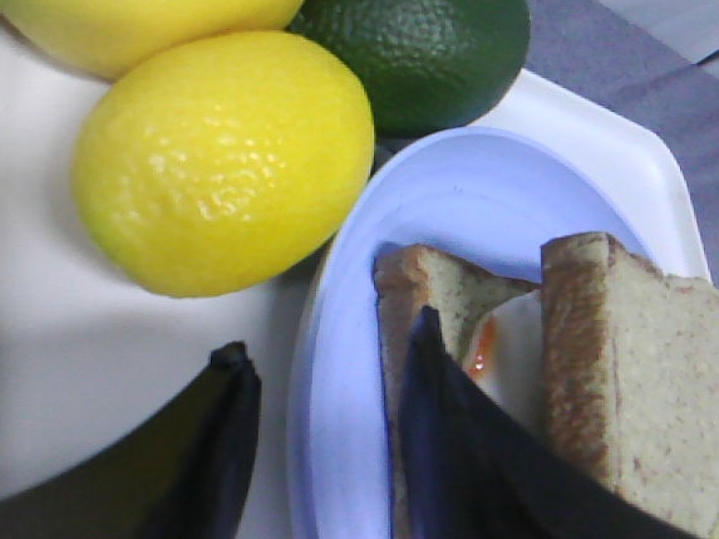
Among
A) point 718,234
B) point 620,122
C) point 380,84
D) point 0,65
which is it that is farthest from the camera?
point 718,234

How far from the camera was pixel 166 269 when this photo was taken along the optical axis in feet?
0.425

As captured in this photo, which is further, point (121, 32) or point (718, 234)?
point (718, 234)

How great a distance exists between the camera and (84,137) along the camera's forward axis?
0.127 metres

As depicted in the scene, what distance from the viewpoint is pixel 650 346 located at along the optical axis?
171mm

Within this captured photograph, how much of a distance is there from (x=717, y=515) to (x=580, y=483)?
0.528 ft

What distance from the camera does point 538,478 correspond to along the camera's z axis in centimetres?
7.9

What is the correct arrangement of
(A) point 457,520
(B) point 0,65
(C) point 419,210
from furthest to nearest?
1. (C) point 419,210
2. (B) point 0,65
3. (A) point 457,520

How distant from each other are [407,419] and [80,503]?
7.4 cm

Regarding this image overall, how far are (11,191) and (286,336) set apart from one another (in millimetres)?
81

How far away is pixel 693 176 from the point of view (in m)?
0.433

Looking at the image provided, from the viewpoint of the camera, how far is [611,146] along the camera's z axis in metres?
0.353

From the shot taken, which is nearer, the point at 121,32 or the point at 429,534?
the point at 429,534

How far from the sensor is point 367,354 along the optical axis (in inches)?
7.88

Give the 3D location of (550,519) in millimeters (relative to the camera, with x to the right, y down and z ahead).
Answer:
(21, 27, 69)

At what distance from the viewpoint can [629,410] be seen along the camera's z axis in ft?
0.518

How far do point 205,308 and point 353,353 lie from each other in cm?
5.2

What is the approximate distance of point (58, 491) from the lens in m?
0.069

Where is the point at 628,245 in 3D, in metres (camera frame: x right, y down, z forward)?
(0.117, -0.011, 0.273)

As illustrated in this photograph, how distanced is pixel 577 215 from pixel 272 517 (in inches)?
7.04

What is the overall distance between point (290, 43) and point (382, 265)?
0.079 m

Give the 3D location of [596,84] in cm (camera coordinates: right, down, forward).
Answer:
(14.3, -11.1, 37.3)
